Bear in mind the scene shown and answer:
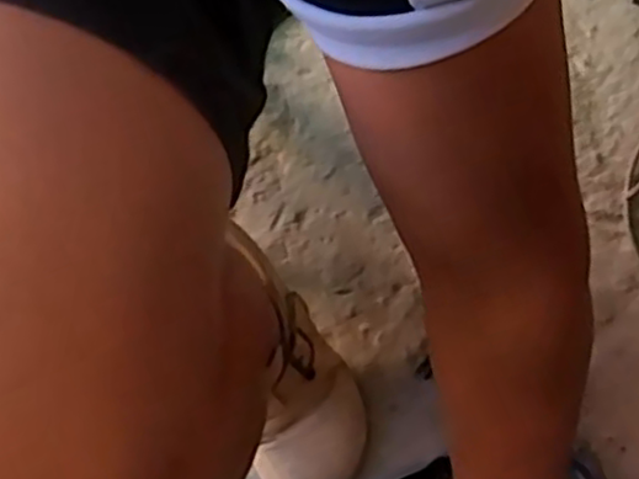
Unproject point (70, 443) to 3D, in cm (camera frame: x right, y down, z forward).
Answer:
(-5.5, 4.6, 19.1)

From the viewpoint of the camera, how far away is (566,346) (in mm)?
321

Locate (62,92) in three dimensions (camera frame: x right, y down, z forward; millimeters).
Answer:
(-70, -41, 233)

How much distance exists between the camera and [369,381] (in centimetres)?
68.8

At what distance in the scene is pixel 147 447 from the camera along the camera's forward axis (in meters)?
0.207

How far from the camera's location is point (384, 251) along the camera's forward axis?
2.400ft

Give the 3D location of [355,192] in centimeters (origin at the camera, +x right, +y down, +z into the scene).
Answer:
(3.4, -4.3, 74.8)

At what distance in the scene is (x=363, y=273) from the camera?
71.9 cm

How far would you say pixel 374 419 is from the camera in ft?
2.215

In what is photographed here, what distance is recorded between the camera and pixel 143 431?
0.680 feet

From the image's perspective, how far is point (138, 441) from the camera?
20.5 centimetres

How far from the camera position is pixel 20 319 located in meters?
0.194
